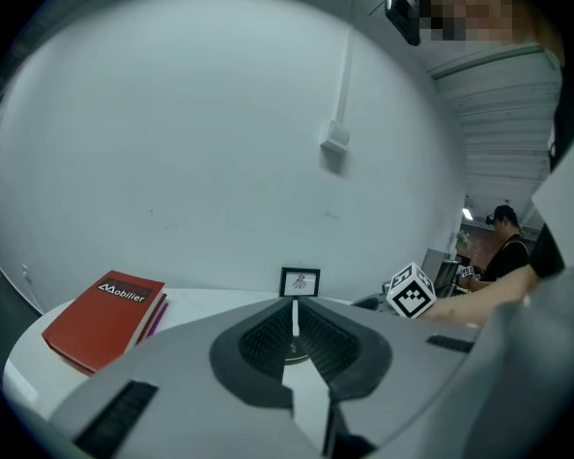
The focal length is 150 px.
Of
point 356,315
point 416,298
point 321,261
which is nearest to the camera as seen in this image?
point 356,315

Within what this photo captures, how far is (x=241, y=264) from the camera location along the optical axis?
45.7 cm

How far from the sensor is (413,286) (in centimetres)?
19.0

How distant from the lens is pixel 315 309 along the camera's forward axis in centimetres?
9.1

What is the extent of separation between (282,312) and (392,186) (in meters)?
0.752

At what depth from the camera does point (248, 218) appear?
43.7 cm

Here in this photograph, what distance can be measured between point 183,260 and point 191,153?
0.325m

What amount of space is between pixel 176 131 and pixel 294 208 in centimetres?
43.7

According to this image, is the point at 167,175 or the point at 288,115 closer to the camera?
the point at 167,175

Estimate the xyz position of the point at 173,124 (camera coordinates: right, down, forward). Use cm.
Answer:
(-33.6, -30.9, 31.0)

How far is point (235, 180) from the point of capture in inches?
15.83

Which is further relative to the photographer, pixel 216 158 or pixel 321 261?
pixel 321 261

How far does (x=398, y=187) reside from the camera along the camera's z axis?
60.1 centimetres

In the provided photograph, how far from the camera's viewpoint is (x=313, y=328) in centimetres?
8.9

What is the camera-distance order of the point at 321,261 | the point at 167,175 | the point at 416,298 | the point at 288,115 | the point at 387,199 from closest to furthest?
1. the point at 416,298
2. the point at 167,175
3. the point at 288,115
4. the point at 321,261
5. the point at 387,199

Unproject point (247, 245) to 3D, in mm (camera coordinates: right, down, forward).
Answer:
(-124, 52, 453)

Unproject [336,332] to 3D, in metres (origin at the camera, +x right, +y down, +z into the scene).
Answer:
(0.026, 0.055, 0.066)

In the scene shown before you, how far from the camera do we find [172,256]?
1.273 feet

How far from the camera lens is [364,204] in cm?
55.4

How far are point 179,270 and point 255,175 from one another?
38.7 cm

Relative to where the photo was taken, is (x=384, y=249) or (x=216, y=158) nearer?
(x=216, y=158)

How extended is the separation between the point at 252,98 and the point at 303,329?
22.14 inches

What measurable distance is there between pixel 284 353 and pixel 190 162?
0.475 meters
